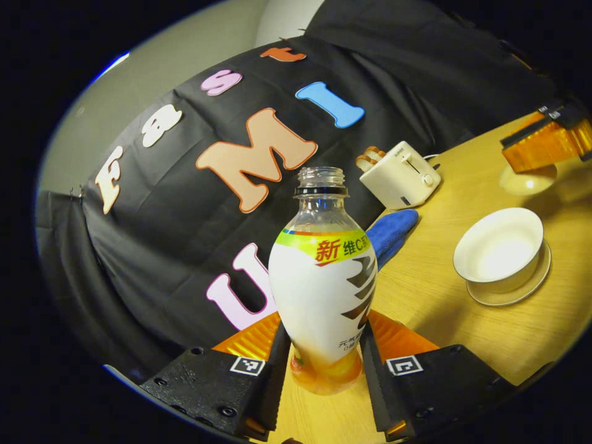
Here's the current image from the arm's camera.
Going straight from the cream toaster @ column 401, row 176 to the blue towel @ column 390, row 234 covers 6 inches.
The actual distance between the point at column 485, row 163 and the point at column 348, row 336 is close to 20 inches.
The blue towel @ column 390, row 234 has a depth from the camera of 15 inches.
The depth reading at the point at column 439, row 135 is 25 inches.
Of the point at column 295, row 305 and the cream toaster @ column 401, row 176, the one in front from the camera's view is the point at column 295, row 305.
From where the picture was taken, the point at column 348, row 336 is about 3 inches away.
